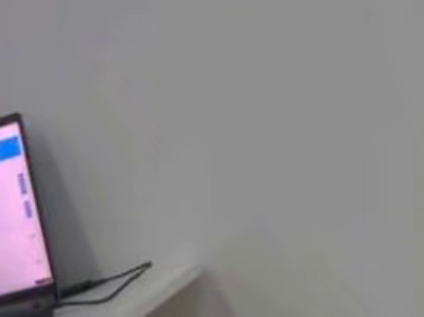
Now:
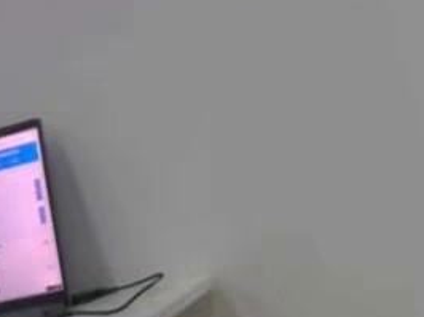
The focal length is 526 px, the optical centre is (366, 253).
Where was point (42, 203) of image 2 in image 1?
[26, 197]
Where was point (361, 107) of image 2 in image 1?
[339, 88]
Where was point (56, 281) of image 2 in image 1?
[45, 274]
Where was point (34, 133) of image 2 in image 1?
[14, 127]
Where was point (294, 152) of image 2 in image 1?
[275, 135]
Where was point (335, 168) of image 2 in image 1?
[317, 149]
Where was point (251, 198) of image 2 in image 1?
[234, 183]
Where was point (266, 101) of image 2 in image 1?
[245, 85]
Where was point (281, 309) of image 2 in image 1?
[270, 293]
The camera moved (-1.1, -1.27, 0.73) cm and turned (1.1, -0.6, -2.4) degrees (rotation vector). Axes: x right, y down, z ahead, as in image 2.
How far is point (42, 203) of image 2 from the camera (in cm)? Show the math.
Same point in image 1: (26, 197)
Lens distortion: small
With the camera's turn undone = (26, 197) rotated by (-1.1, 0.6, 2.4) degrees = (37, 194)
Disparity in y = 194 - 203 = -9 px, too small to triangulate
Depth: about 67.7 cm
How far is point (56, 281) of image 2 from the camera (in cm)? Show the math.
Same point in image 1: (45, 274)
Lens distortion: small
With the camera's turn undone = (45, 274) rotated by (-1.1, 0.6, 2.4) degrees = (51, 271)
Disparity in y = 271 - 281 = -10 px
Pixels from centre = 271 - 253 = 18 px
Depth = (focal length * move down - pixels from centre * move ahead) / disparity = (526 * (-1.27) - 18 * 0.73) / (-10) = (-668.02 - 13.14) / (-10) = -681.16 / (-10) = 68.1 cm
